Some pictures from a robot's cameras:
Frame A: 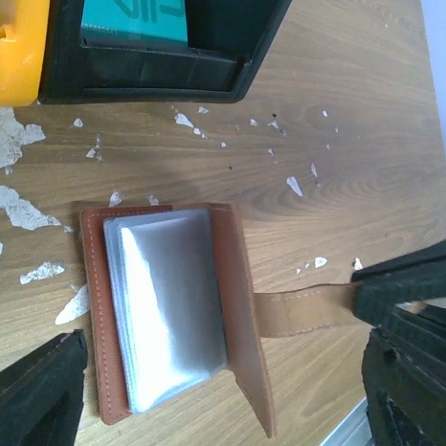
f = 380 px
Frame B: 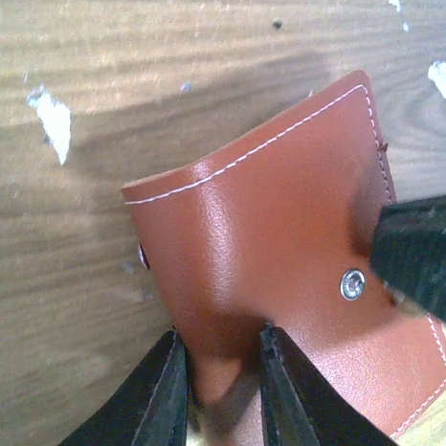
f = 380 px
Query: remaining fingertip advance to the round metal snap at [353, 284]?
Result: 0.013 m
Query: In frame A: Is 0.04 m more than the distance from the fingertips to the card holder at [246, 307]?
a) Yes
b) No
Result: b)
